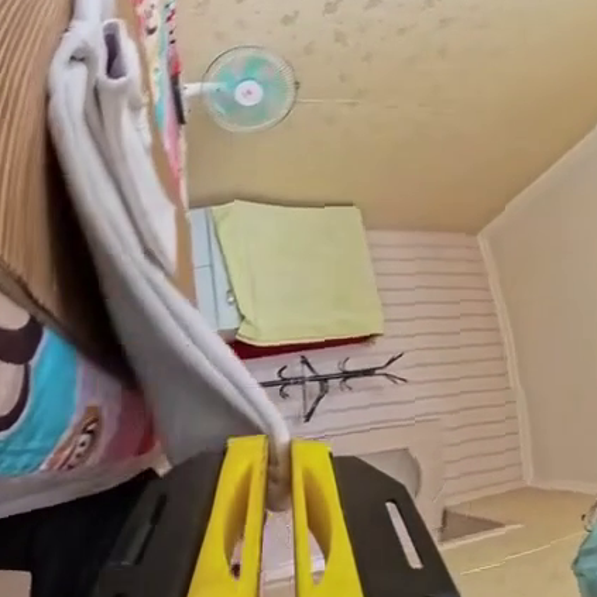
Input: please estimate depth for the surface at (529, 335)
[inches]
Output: 137.3 in
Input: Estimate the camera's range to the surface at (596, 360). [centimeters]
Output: 270.0 cm
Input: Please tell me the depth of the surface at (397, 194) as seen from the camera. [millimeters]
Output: 3476 mm
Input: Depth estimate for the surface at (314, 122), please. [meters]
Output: 2.645 m
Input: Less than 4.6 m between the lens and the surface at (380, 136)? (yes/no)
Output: Yes
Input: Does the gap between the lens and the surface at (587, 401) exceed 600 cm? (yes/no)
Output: No
